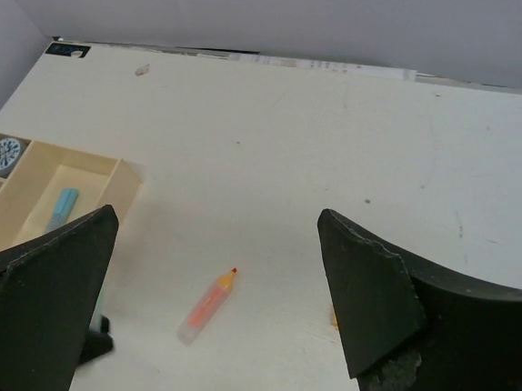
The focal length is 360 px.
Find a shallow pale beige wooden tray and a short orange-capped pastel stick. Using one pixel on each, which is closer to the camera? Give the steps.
Shallow pale beige wooden tray: pixel (15, 218), depth ~ 53.9 cm
Short orange-capped pastel stick: pixel (222, 288), depth ~ 44.0 cm
Comparison: 44.0 < 53.9
Closer to the camera: short orange-capped pastel stick
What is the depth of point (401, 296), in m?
0.08
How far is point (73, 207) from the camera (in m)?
0.55
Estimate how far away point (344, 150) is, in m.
0.51
